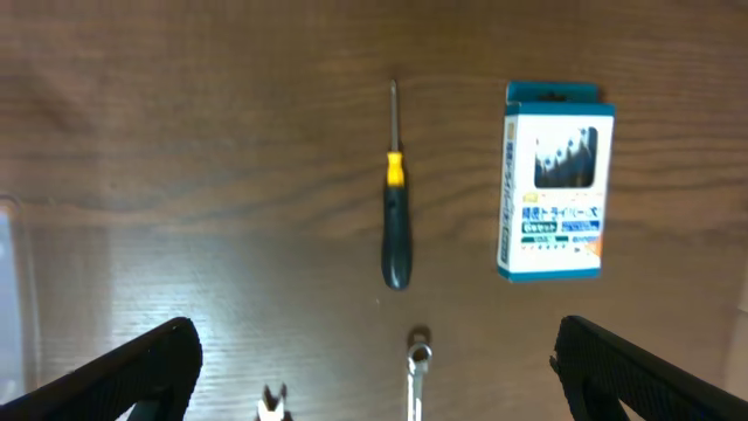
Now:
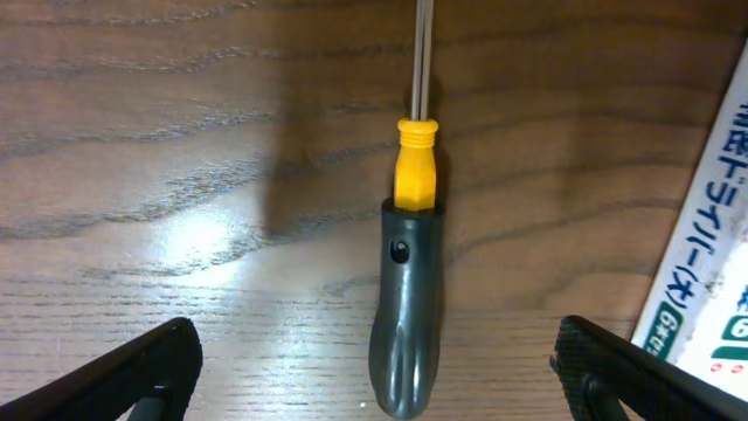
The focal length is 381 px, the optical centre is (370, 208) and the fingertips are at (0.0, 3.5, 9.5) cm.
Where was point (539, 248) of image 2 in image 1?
[449, 208]
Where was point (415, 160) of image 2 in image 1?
[395, 168]
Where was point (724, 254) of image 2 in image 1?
[512, 196]
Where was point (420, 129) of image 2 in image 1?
[396, 156]
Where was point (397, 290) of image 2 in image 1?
[392, 221]
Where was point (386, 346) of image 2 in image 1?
[388, 251]
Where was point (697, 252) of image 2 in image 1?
[507, 200]
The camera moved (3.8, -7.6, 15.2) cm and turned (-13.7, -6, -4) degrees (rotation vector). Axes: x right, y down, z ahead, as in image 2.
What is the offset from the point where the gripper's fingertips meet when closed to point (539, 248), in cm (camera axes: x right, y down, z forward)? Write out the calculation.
In image 1: (449, 208)
Lens distortion: small
With the camera's turn undone = (449, 208) rotated by (13.7, 6, 4) degrees = (498, 121)
Parallax in y = 121 − 248 = -127 px
Pixels from centre = 121 − 208 = -87 px
Depth = (focal length × move down − pixels from centre × move ahead) / parallax = (381 × (-7.6) − (-87) × 15.2) / (-127) = (-2895.6 − (-1322.4)) / (-127) = -1573.2 / (-127) = 12.4 cm
Right of the camera = (x − centre x) × depth / focal length = (539 − 370) × 12.4 / 381 = 5.5 cm
Down from the camera = (y − centre y) × depth / focal length = (248 − 208) × 12.4 / 381 = 1.3 cm
Offset = (right, down, depth) − fingertips = (5.5, 1.3, 12.4) − (0.0, 3.5, 9.5) = (5.5, -2.2, 2.9) cm
Between the fingers? no
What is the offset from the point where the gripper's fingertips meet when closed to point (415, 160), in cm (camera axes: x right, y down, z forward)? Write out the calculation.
In image 1: (395, 168)
Lens distortion: small
With the camera's turn undone = (395, 168) rotated by (13.7, 6, 4) degrees = (445, 74)
Parallax in y = 74 − 160 = -86 px
Pixels from centre = 74 − 208 = -134 px
Depth = (focal length × move down − pixels from centre × move ahead) / parallax = (381 × (-7.6) − (-134) × 15.2) / (-86) = (-2895.6 − (-2036.8)) / (-86) = -858.8 / (-86) = 10.0 cm
Right of the camera = (x − centre x) × depth / focal length = (415 − 370) × 10.0 / 381 = 1.2 cm
Down from the camera = (y − centre y) × depth / focal length = (160 − 208) × 10.0 / 381 = -1.3 cm
Offset = (right, down, depth) − fingertips = (1.2, -1.3, 10.0) − (0.0, 3.5, 9.5) = (1.2, -4.8, 0.5) cm
Between the fingers? no
